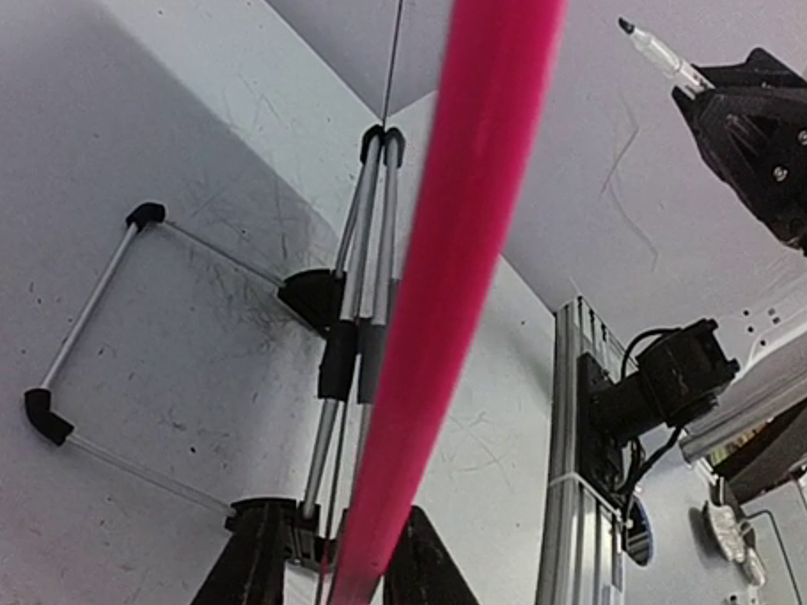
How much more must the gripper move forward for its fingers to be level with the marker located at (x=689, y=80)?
Estimated 14.7 cm.
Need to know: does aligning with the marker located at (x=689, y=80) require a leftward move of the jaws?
no
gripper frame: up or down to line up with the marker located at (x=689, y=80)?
Shift up.
